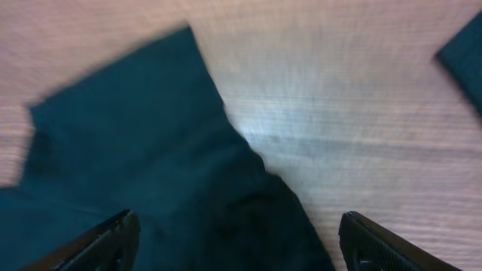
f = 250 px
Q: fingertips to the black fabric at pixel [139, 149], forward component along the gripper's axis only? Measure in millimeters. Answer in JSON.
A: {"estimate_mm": 100}
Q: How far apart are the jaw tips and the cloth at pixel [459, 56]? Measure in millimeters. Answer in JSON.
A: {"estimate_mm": 203}
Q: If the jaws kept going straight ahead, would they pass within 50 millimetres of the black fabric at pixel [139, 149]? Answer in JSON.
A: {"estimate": false}
